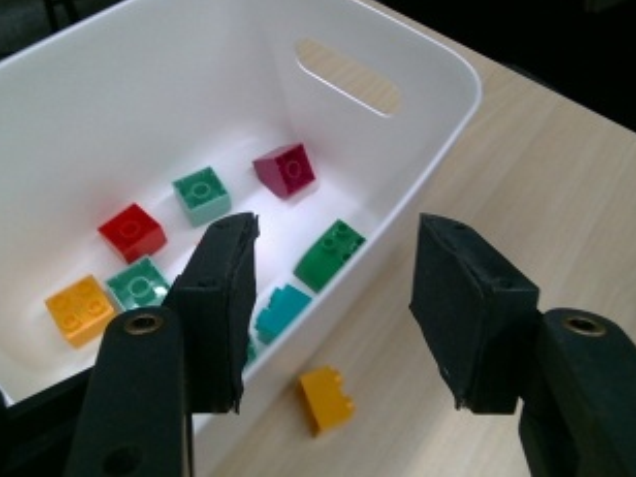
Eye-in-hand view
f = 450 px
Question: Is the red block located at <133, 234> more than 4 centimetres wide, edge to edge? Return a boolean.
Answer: false

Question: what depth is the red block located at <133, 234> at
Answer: 30.9 centimetres

